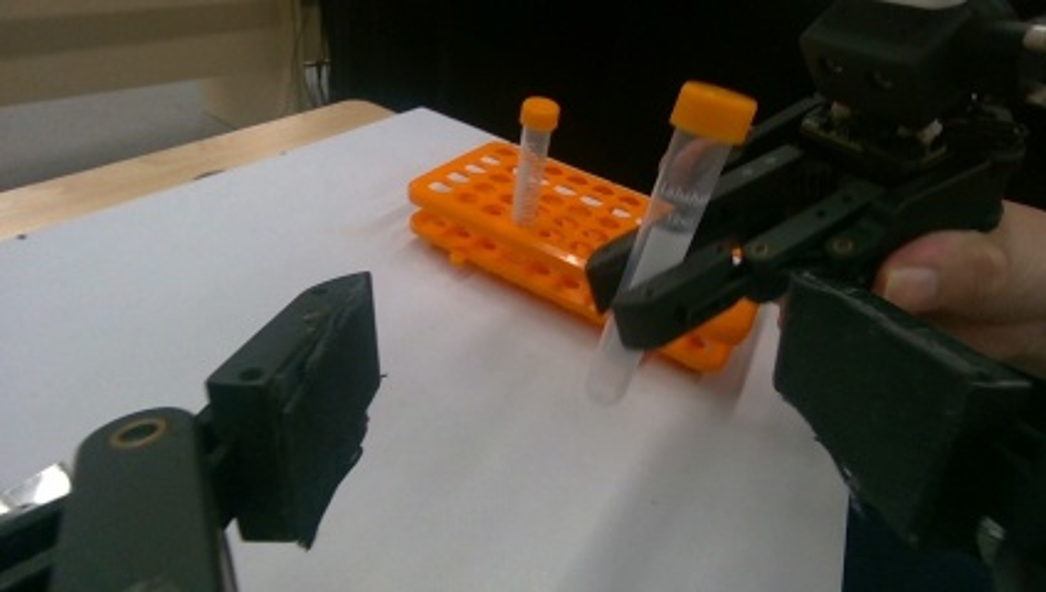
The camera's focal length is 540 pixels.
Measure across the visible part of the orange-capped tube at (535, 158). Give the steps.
True span ≈ 8.1 cm
Opposite edges: (529, 224), (541, 96)
Apparent span = √((541 - 529)² + (224 - 96)²) = 129 px
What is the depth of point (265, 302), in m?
0.329
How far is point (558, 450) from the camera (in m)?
0.278
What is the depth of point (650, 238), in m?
0.163
